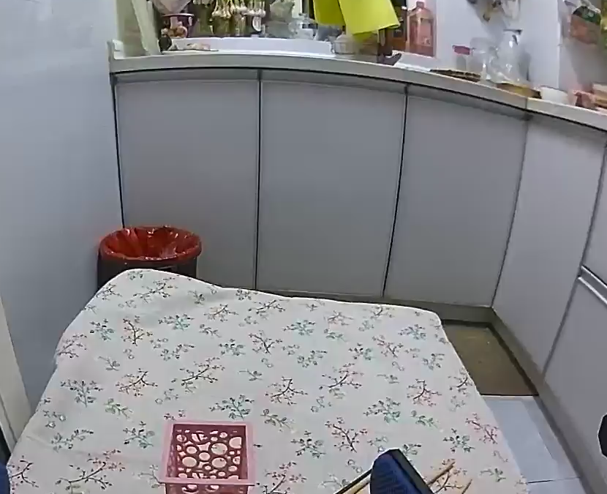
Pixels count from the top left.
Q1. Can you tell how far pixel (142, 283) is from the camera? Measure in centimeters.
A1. 74 centimeters.

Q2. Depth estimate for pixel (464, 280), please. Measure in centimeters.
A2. 138 centimeters.

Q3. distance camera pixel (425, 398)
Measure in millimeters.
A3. 586 millimeters.

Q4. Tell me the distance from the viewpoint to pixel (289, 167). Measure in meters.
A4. 1.22 meters.

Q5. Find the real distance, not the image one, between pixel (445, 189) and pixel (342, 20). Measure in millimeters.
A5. 597 millimeters.

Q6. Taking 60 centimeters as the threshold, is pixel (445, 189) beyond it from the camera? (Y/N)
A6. Y.

